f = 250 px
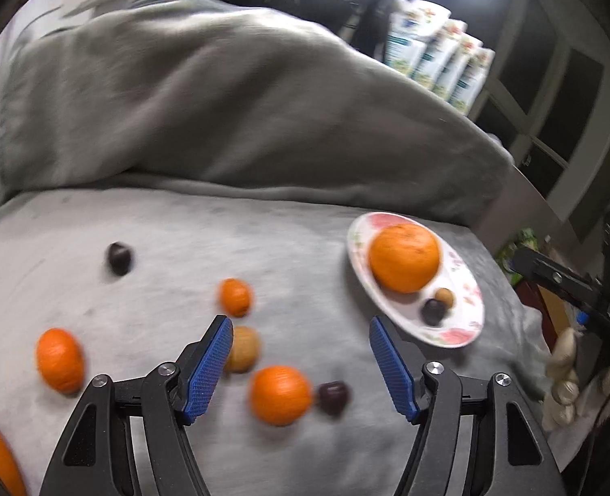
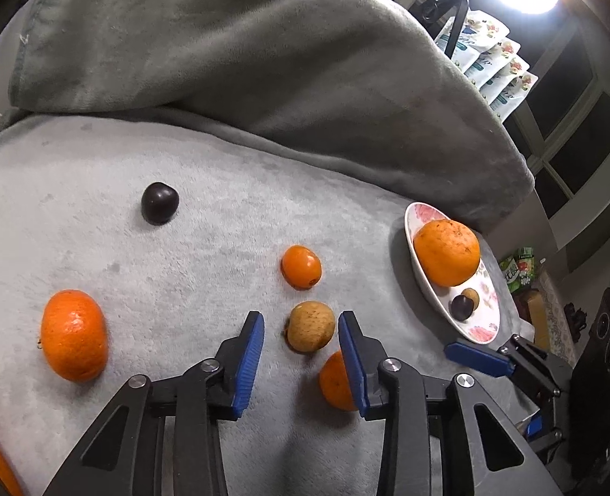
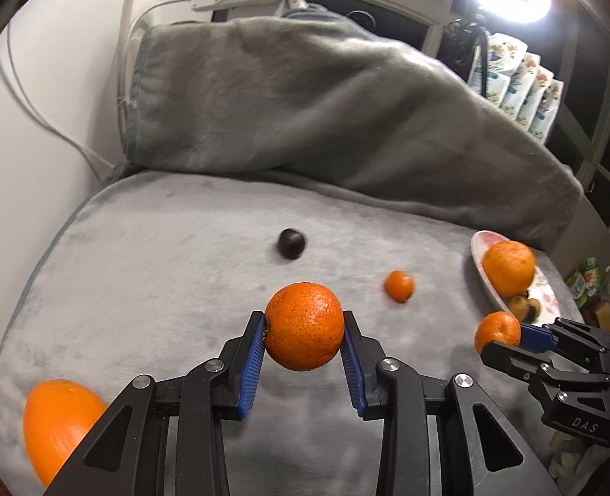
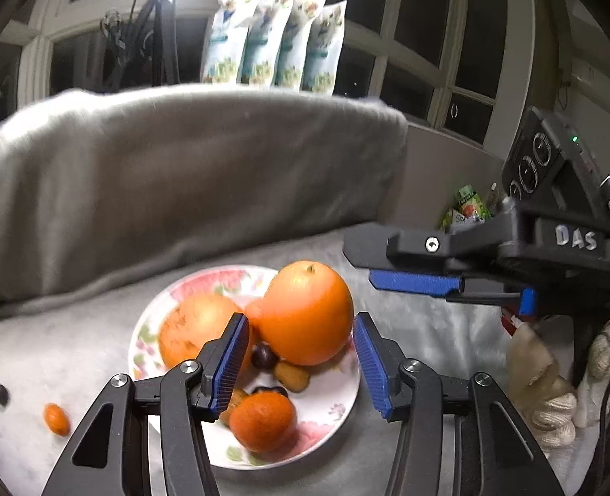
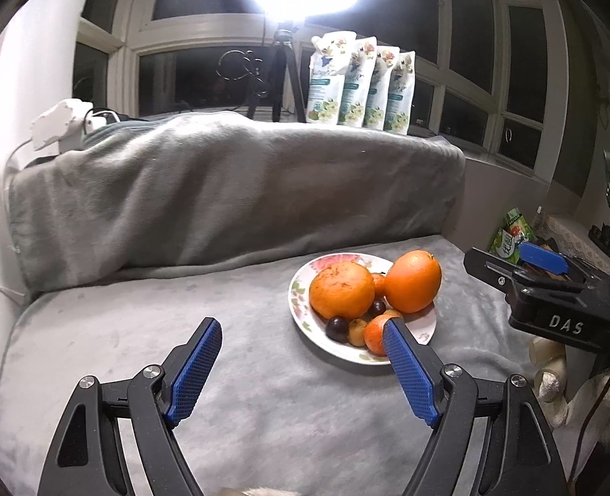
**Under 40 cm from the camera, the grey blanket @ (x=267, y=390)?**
yes

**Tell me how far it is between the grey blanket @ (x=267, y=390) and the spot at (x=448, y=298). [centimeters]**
28.3

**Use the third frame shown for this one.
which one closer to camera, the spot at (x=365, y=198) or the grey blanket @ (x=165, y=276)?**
grey blanket @ (x=165, y=276)

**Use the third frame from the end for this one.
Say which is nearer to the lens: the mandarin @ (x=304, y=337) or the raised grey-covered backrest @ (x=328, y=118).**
mandarin

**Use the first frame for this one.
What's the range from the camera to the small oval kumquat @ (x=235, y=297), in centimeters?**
16.5

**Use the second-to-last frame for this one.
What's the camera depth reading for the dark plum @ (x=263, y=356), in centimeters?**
17.5

